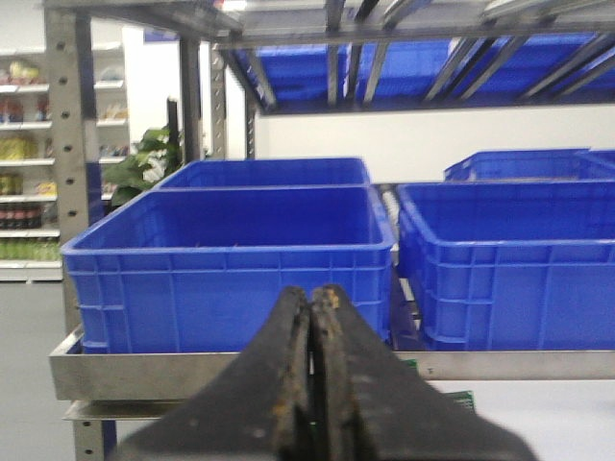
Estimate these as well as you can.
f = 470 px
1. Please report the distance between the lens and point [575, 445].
18.6 inches.
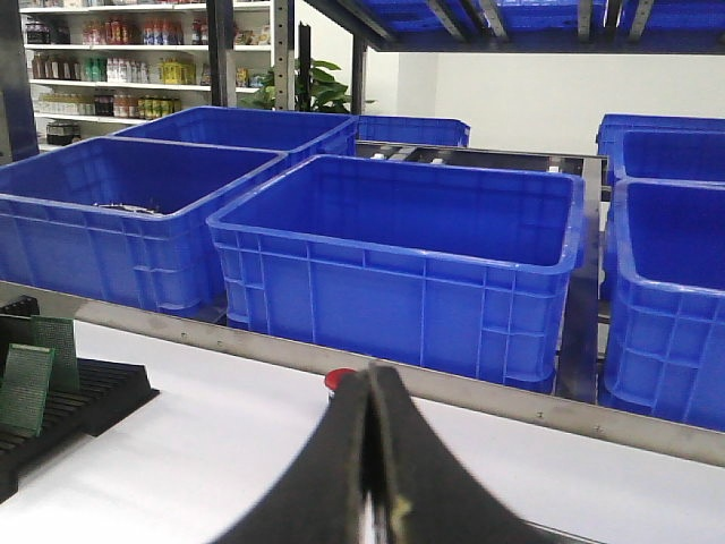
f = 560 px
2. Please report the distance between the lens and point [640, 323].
21.1 inches.
